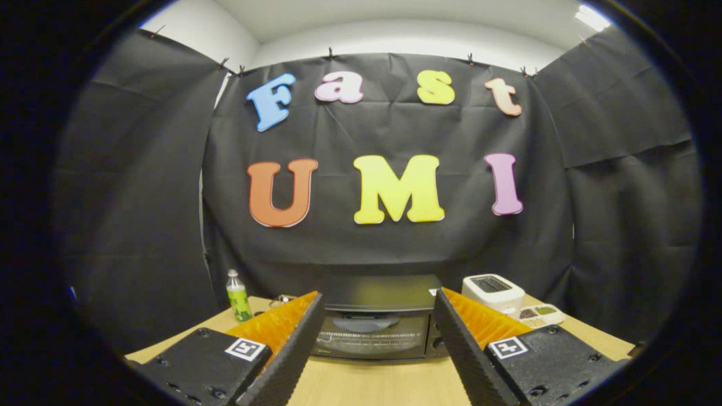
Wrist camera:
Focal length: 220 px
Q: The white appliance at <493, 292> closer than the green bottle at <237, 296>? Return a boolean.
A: True
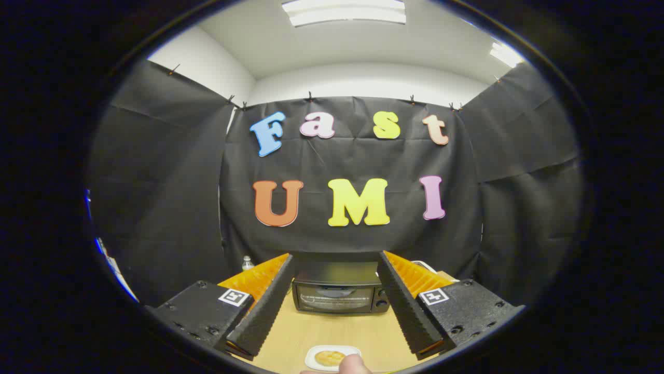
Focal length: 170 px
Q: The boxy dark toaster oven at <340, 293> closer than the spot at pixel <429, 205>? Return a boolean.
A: True
